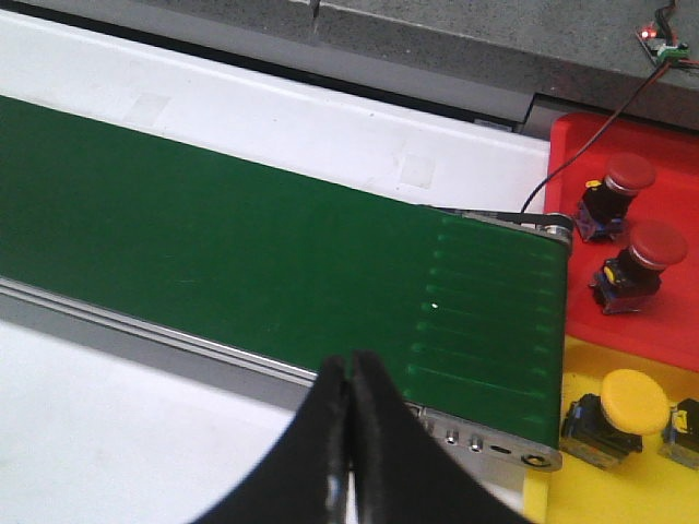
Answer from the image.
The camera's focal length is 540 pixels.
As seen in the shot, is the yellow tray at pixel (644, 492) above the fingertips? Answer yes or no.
no
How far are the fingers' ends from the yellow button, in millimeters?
roughly 246 mm
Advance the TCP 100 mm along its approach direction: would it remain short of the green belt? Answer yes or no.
yes
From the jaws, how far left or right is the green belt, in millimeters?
left: 53 mm
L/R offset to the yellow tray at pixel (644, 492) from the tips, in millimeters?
right: 187 mm
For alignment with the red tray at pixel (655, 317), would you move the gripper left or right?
right
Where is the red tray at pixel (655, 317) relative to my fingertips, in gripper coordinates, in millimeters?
right: 238 mm, down: 128 mm, forward: 283 mm
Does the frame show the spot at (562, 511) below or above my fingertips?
below
